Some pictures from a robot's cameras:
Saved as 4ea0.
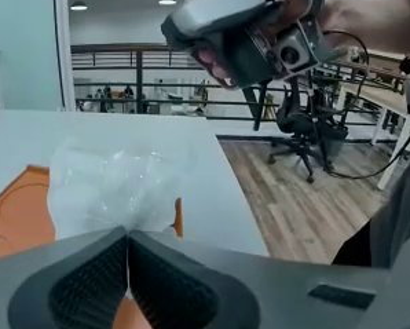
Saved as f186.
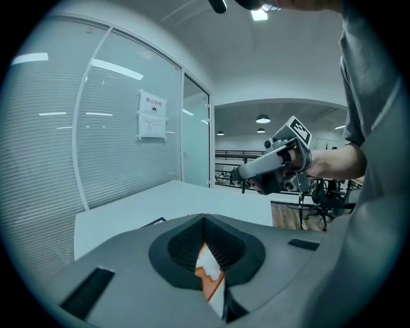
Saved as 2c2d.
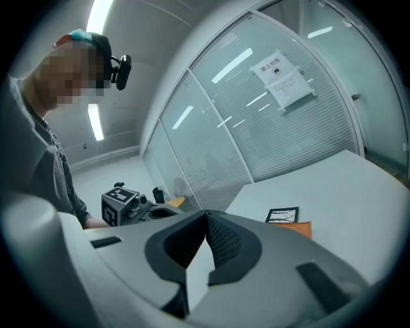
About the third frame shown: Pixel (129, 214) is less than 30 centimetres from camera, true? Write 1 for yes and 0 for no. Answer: 1
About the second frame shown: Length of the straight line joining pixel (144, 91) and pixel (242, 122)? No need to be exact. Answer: 411 centimetres
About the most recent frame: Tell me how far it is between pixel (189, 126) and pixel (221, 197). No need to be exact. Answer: 108 centimetres
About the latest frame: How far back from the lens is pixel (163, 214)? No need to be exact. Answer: 20 centimetres
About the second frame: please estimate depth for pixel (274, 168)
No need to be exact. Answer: 14 centimetres
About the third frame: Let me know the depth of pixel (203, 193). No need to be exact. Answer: 151 centimetres
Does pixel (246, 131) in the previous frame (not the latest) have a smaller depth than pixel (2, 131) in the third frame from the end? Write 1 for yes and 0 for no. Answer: 0
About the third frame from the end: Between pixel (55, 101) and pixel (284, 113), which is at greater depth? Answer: pixel (284, 113)
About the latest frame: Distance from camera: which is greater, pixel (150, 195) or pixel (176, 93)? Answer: pixel (150, 195)
